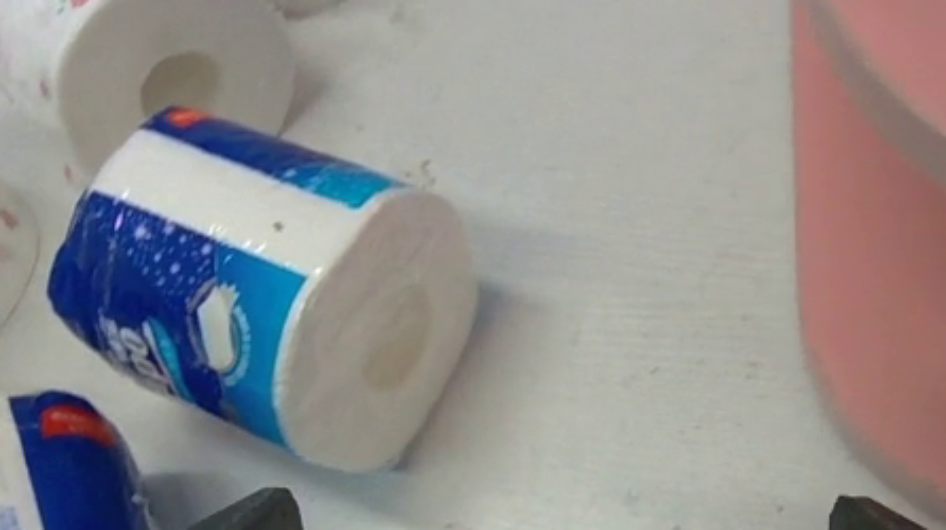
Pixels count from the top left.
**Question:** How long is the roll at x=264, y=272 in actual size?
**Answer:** approx. 14.1 centimeters

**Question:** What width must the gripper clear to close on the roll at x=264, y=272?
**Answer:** approx. 9.2 centimeters

